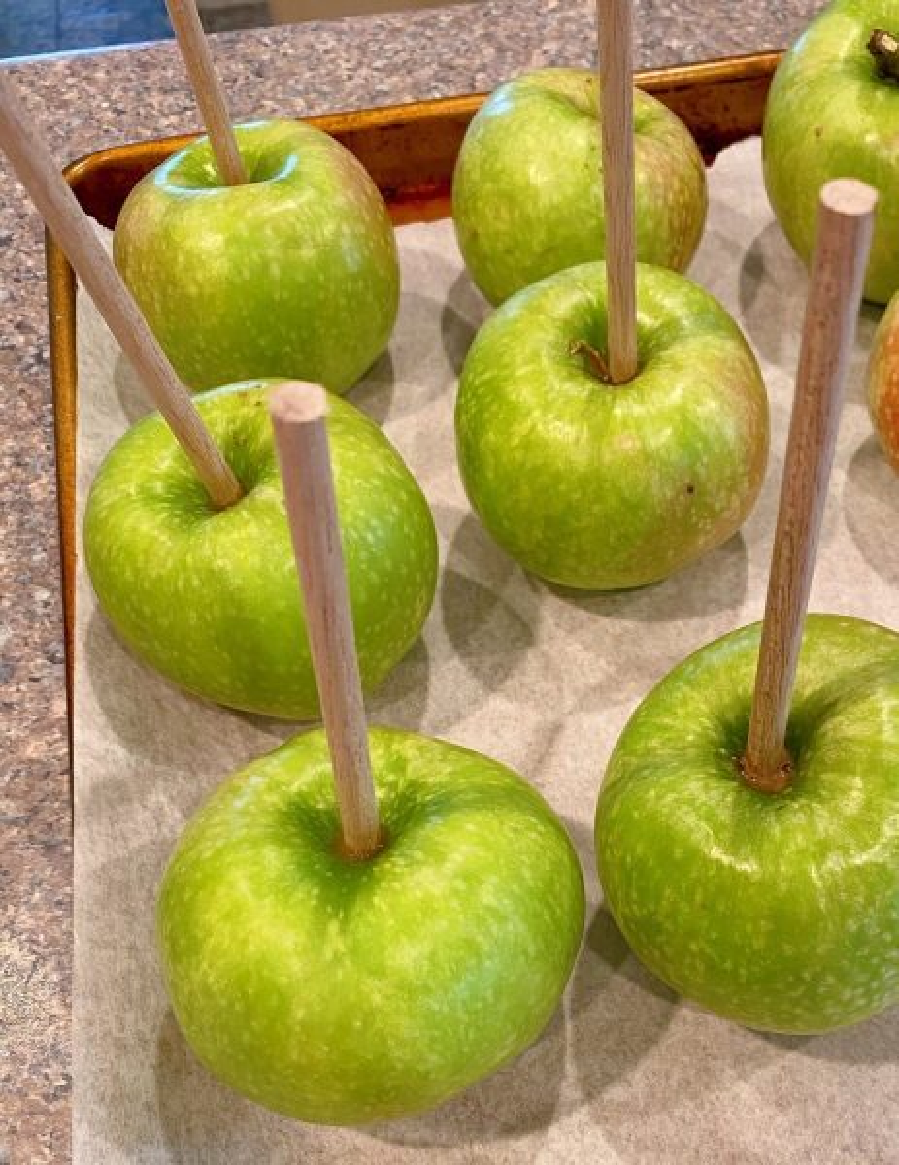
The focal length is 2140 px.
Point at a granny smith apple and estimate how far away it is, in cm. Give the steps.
Location: (367, 931)
Opposite edges: (169, 985), (577, 872)
Size in the image = sqrt((577 - 169)**2 + (985 - 872)**2) = 423 px
Real size ~ 7.7 cm
Distance from the camera = focal length * real size / size in the image = 2140 * 7.7 / 423 = 39.0 cm
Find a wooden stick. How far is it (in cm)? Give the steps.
Location: (806, 465)
Opposite edges: (760, 785), (853, 179)
Size in the image = sqrt((853 - 760)**2 + (785 - 179)**2) = 613 px
Real size ~ 9.6 cm
Distance from the camera = focal length * real size / size in the image = 2140 * 9.6 / 613 = 33.5 cm
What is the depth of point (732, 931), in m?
0.394
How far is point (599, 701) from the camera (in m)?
0.486
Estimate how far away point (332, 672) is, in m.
0.352
